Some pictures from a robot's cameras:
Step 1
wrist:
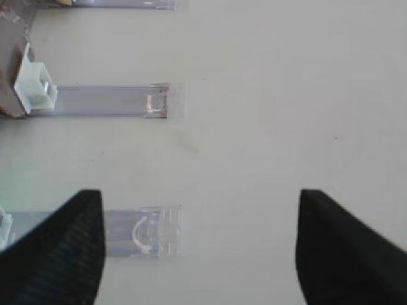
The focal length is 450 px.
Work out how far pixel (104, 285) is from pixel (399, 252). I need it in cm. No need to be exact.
26cm
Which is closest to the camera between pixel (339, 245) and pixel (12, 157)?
Pixel (339, 245)
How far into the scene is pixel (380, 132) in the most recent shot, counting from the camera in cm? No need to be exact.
39cm
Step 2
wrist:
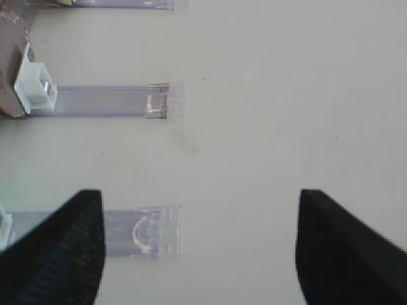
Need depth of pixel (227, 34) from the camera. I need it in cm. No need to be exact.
46cm
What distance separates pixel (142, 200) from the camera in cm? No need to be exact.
35cm
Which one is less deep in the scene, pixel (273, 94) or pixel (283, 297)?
Pixel (283, 297)
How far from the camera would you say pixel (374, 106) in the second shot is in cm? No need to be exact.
41cm
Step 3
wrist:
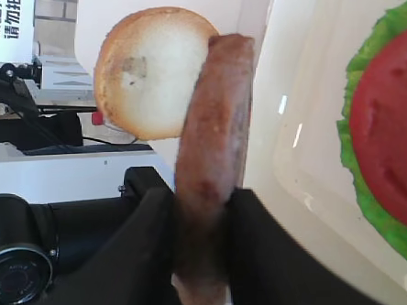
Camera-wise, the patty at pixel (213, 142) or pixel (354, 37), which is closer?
The patty at pixel (213, 142)
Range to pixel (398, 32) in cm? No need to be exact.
18cm
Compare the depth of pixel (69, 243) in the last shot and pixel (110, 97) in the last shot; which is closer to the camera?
Pixel (110, 97) in the last shot
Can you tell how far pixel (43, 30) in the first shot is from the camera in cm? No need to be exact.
46cm
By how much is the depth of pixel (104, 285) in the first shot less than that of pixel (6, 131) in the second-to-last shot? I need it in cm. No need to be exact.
7cm
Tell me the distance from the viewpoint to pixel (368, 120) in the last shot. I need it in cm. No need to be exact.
19cm
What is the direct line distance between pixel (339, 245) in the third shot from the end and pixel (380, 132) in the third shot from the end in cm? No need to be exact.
33cm
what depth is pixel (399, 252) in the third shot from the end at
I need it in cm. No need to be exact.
9cm
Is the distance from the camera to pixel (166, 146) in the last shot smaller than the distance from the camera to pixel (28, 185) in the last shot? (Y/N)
Y
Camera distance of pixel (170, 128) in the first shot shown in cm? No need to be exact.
39cm
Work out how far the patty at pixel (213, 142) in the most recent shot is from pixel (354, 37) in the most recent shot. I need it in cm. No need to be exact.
16cm
